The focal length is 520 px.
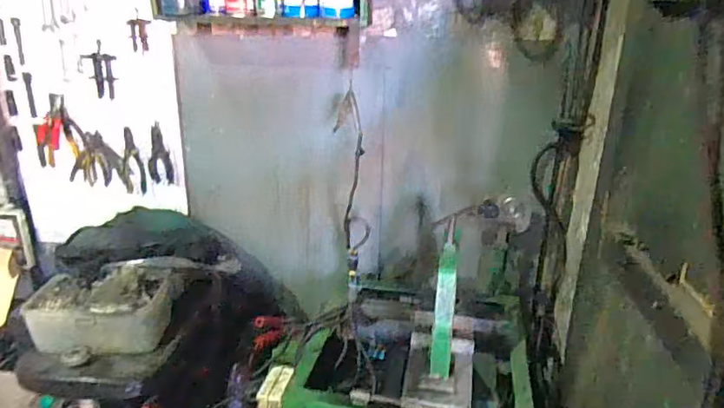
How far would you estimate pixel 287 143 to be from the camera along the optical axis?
1.421 m

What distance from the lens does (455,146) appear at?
1.412m

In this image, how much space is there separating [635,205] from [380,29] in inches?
27.85

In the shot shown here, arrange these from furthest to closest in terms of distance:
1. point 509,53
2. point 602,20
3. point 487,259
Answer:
point 487,259 > point 509,53 > point 602,20

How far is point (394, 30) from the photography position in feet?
4.245

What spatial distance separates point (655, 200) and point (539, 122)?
0.449m

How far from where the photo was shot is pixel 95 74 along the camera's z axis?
1346mm

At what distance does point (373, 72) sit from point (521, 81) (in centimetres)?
37.3

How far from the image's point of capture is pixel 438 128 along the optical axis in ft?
4.585

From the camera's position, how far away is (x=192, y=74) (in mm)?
1365

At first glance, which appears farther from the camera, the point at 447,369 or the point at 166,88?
the point at 166,88

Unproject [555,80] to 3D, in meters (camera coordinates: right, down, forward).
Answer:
(0.476, -0.305, 1.293)

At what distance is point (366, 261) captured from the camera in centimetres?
148.1

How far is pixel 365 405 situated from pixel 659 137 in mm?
749

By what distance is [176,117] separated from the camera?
1410 mm

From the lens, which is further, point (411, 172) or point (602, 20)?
point (411, 172)

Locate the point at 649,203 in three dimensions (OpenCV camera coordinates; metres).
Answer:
(0.526, -0.001, 0.958)

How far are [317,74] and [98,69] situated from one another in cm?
56.0

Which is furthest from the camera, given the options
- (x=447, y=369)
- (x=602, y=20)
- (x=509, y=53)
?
(x=509, y=53)

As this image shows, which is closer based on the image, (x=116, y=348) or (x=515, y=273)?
(x=116, y=348)

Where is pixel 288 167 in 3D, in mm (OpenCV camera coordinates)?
(-202, -102, 1448)

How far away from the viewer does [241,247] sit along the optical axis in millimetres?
1530

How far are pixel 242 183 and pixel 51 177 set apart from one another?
0.517m
